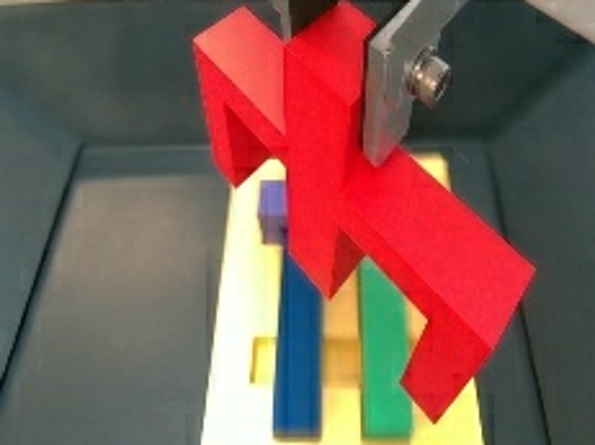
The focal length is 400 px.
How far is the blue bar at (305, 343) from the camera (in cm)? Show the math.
Real size ≈ 3.4 cm
Edge pixels: (279, 343), (320, 343)
Size in the image = 320 − 279 = 41 px
Distance = focal length × real size ÷ size in the image = 400 × 3.4 ÷ 41 = 33.2 cm
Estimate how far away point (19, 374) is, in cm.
40.7
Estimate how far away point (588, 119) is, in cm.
41.2
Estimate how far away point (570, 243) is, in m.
0.394
